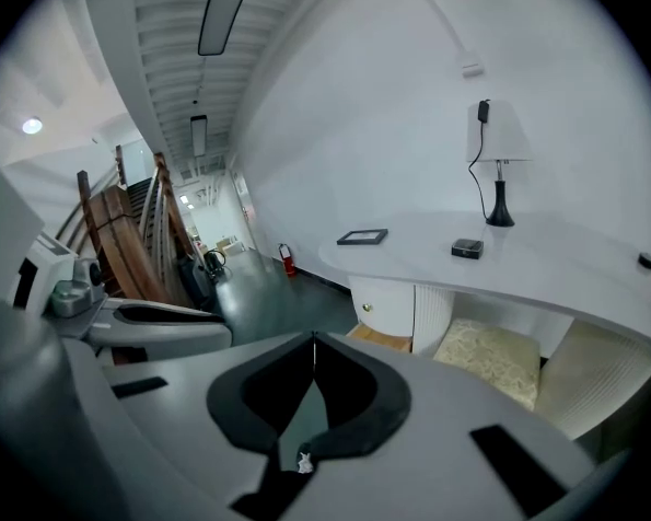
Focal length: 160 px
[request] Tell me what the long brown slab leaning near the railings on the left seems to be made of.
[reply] It seems to be made of wood.
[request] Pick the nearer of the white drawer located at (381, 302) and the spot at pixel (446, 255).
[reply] The spot at pixel (446, 255)
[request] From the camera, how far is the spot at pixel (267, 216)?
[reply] About 2344 millimetres
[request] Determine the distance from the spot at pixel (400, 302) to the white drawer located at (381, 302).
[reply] About 58 millimetres
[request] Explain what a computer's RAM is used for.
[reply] RAM temporarily holds the data and programs that the computer is actively using.
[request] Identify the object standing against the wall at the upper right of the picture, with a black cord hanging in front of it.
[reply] It is a table lamp with a pale shade and a dark base.
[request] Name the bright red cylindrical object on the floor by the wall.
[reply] A fire extinguisher.
